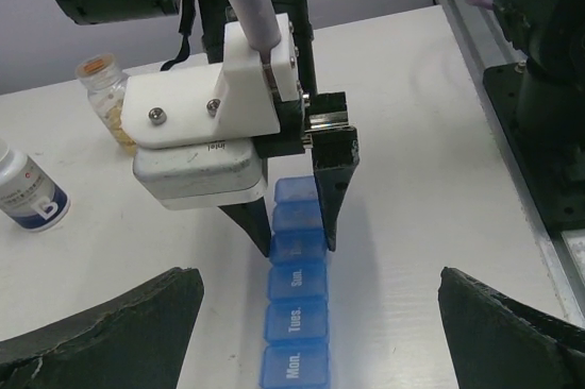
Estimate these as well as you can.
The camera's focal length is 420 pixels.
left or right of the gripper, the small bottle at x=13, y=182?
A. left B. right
A.

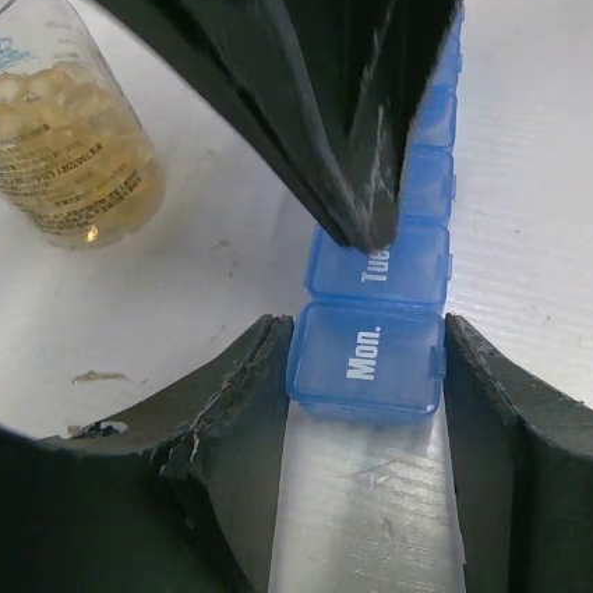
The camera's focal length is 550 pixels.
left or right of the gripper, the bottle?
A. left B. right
A.

